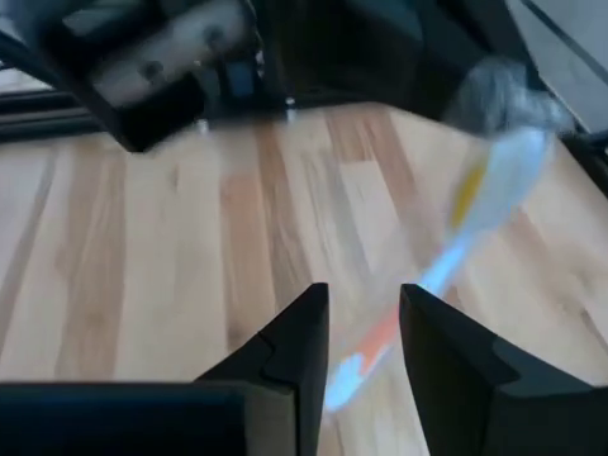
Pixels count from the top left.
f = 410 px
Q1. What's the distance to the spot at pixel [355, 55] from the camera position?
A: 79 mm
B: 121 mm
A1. B

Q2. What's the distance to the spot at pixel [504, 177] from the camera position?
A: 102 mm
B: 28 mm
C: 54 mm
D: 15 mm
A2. A

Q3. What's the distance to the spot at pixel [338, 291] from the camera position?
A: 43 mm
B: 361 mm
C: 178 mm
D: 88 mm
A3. B

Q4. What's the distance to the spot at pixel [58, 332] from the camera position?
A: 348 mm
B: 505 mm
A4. A

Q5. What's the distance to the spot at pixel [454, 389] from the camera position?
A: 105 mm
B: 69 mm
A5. B

